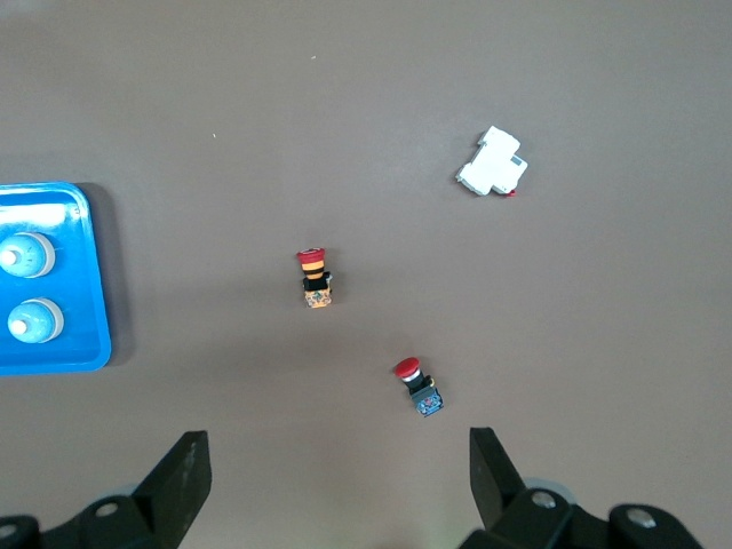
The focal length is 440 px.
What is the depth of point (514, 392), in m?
0.638
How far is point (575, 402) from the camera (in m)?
0.638
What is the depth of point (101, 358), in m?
0.614
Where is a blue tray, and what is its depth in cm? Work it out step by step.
Location: (52, 211)
Edges: (55, 182), (55, 372)
Span in the image = 372 − 182 = 190 px
True span ≈ 26.3 cm
Distance = focal length × true span ÷ span in the image = 440 × 26.3 ÷ 190 = 60.9 cm
